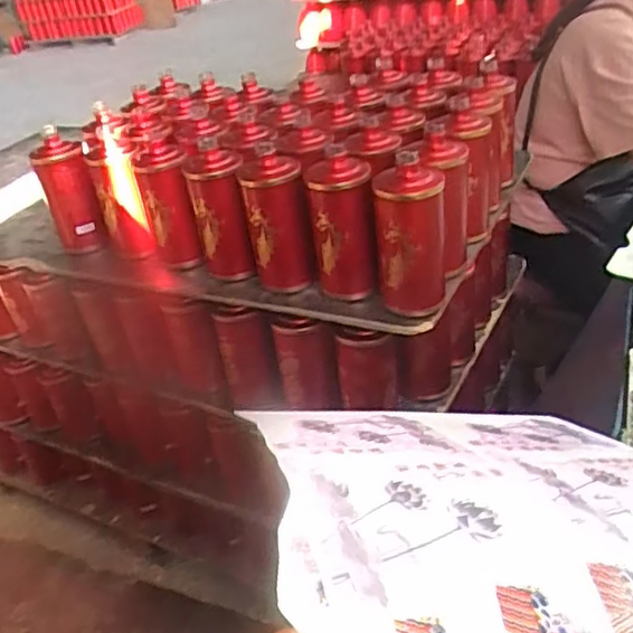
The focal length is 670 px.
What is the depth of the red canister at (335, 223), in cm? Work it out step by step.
Endpoints: (336, 146), (342, 300)
Physical span ≈ 20.7 cm
Span in pixels = √((342 − 336)² + (300 − 146)²) = 154 px
Distance = focal length × physical span / span in pixels = 670 × 20.7 / 154 = 90.1 cm
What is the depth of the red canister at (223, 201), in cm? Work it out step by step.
Endpoints: (210, 139), (227, 280)
Physical span ≈ 21.2 cm
Span in pixels = √((227 − 210)² + (280 − 139)²) = 142 px
Distance = focal length × physical span / span in pixels = 670 × 21.2 / 142 = 100.0 cm
